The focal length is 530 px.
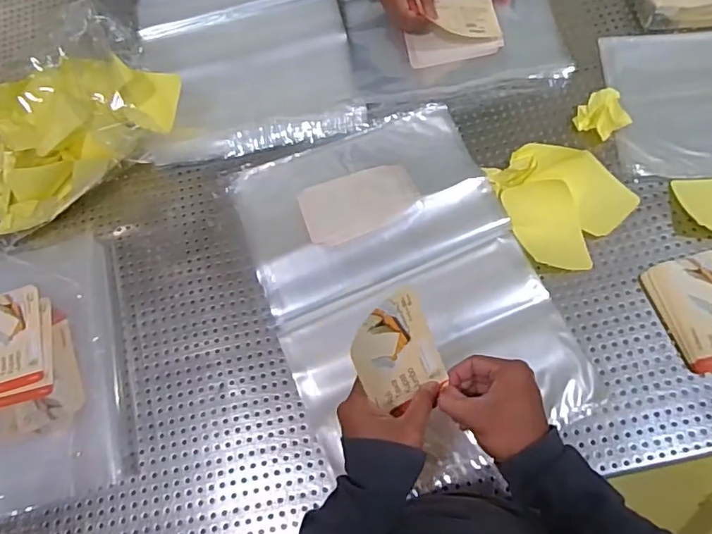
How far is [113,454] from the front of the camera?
0.604 m

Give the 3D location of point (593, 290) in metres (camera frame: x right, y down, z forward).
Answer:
(0.293, 0.029, 0.653)

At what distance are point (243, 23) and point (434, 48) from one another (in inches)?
12.21

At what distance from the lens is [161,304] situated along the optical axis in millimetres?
686

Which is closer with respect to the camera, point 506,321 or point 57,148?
point 506,321

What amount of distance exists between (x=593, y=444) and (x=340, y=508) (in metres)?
0.312

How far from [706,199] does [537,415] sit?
40.3cm

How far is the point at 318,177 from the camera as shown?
705 mm

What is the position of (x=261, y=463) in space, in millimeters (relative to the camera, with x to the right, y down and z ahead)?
(-108, 227, 610)

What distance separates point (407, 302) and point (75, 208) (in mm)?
527

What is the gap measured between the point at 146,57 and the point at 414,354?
60.8cm

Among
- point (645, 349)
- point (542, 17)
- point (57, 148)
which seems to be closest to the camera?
point (645, 349)

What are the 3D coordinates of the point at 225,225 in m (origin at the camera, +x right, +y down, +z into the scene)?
(-0.171, -0.055, 0.696)

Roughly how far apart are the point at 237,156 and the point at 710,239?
0.628 metres

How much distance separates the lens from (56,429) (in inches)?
24.55

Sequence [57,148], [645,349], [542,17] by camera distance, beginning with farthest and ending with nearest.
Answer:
1. [542,17]
2. [57,148]
3. [645,349]

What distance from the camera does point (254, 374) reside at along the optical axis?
646mm

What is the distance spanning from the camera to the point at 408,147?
2.352 feet

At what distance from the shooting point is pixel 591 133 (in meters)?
0.713

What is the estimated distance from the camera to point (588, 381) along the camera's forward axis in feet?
1.982

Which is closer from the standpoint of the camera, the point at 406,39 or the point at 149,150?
the point at 149,150

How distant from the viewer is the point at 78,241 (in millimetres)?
701
